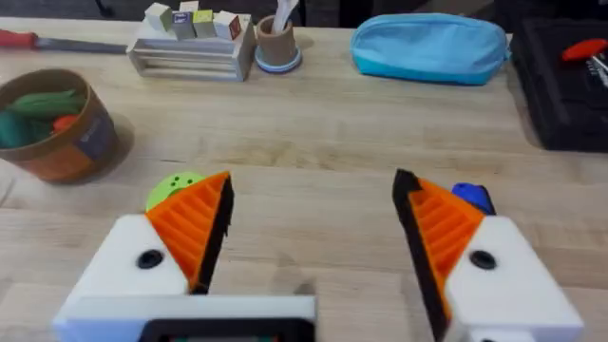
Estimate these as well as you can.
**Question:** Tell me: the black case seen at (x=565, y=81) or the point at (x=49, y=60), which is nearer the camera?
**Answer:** The black case seen at (x=565, y=81).

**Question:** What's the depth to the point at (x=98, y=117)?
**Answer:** Approx. 45.1cm.

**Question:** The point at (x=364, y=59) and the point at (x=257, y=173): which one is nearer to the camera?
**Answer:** The point at (x=257, y=173).

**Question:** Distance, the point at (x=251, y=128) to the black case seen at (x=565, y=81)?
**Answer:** Approx. 45.0cm.

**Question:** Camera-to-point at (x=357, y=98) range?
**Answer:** Approx. 55.4cm.

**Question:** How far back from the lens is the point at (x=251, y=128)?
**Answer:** Approx. 52.6cm.

